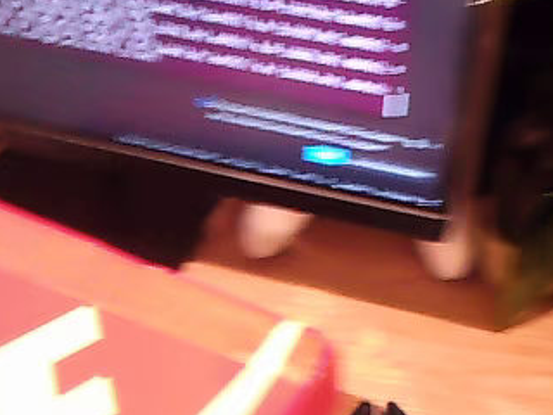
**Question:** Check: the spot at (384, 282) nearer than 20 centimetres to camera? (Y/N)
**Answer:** N

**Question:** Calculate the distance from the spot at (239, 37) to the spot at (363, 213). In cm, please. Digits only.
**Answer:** 10.7

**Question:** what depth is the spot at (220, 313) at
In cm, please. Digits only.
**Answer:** 36.1

